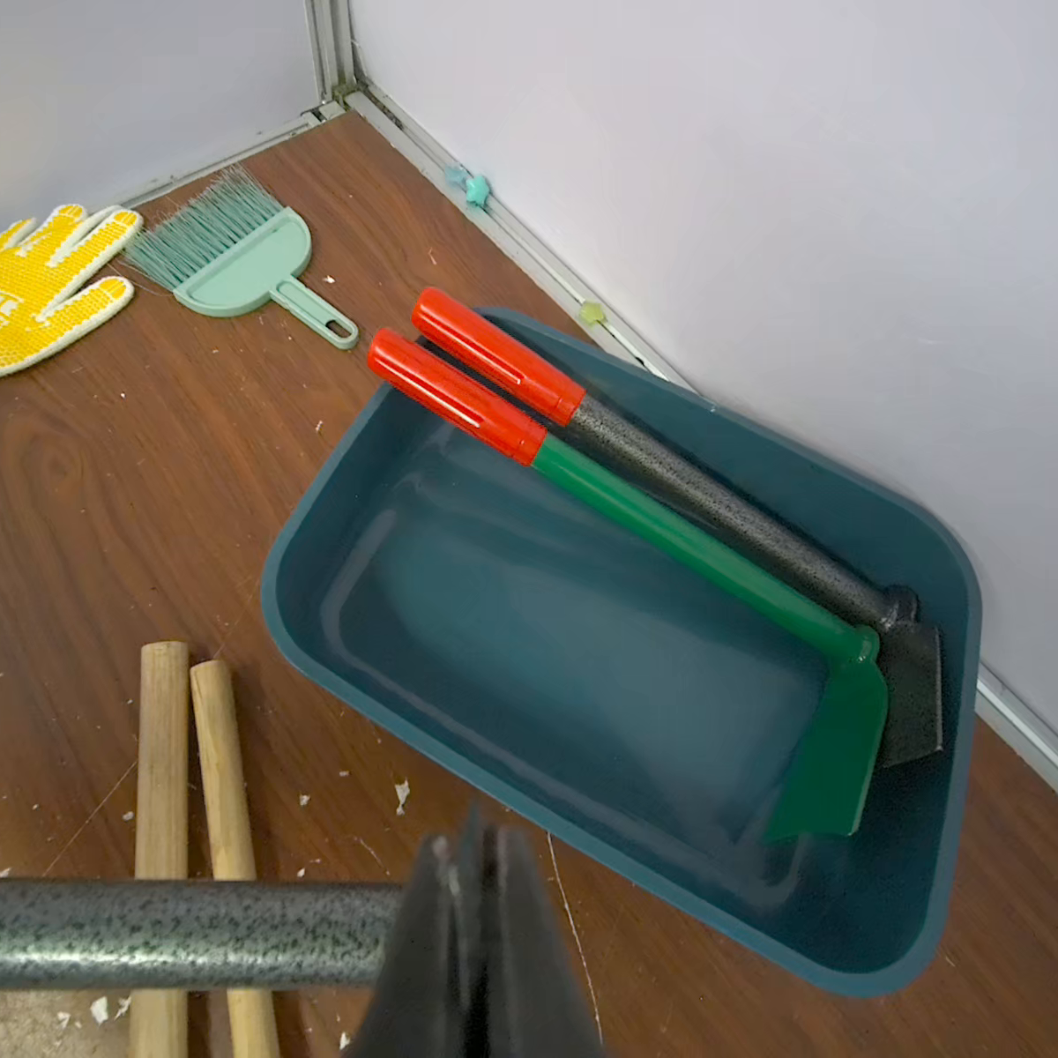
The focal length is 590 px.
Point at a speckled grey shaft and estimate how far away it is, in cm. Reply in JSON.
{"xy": [597, 431], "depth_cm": 35.2}
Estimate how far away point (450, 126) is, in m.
0.527
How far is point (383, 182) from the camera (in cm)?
56.0
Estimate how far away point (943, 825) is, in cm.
27.1
